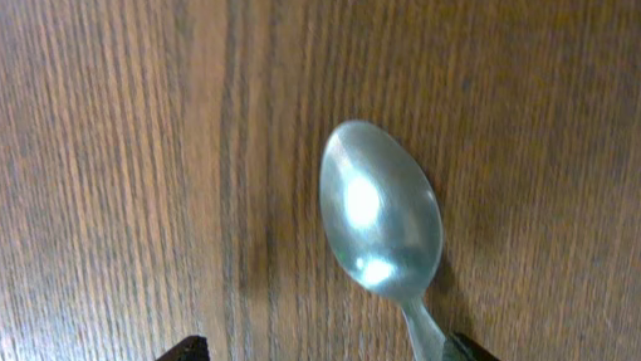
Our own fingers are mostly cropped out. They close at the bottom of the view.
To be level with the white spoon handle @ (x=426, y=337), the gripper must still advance 2.0 cm.
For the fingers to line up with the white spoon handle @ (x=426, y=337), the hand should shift 2.9 cm right.
